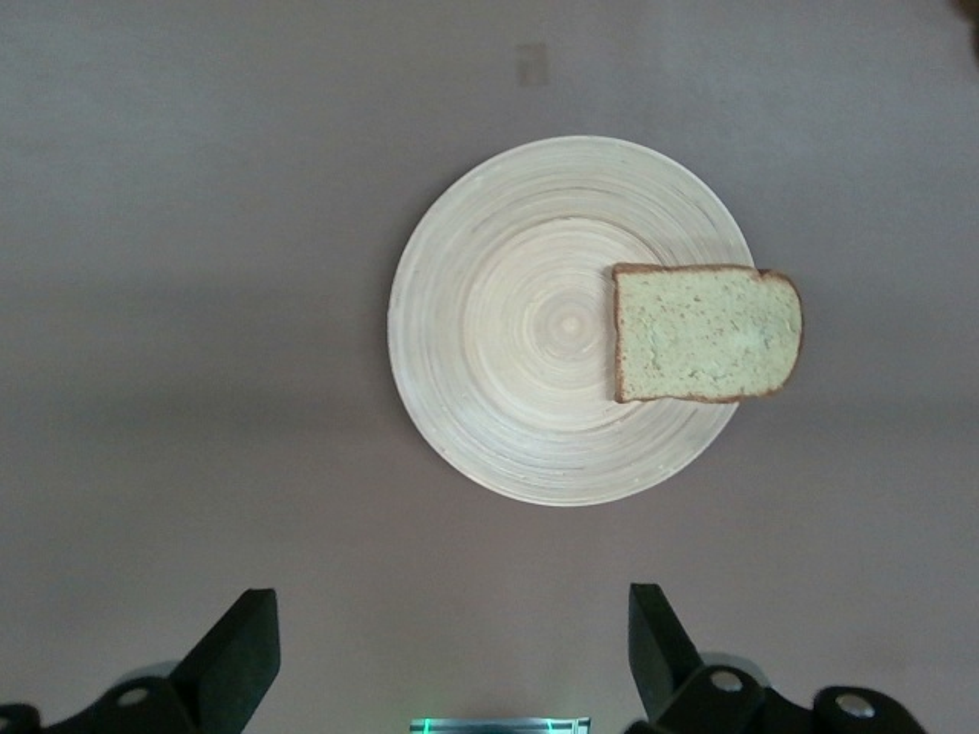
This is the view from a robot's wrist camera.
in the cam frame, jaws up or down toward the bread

Up.

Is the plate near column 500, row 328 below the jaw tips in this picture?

No.

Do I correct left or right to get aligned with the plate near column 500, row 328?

Right.

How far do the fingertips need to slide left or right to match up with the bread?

Right: 176 mm.

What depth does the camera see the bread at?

466 mm.

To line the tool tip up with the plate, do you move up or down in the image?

Up.

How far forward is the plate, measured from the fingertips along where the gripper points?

344 mm.

